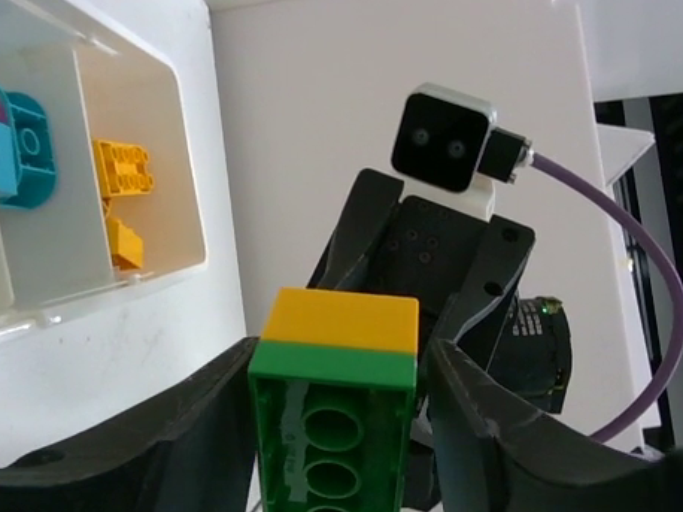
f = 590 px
Now determine: the point at 680,2 or the point at 358,469, which is farther from the camera?
The point at 680,2.
What distance separates the point at 55,464 from the camera?
Approx. 2.8 in.
What's the distance between the point at 434,473 and the point at 358,469?
Approx. 8.9 in.
Need the farther of the point at 345,400 and the point at 434,473 from the camera.
The point at 434,473.
Give me the range from the camera to the point at 567,32.
Approx. 33.6 in.
From where this photo was taken, how far away is the point at 384,318?
Approx. 5.3 in.
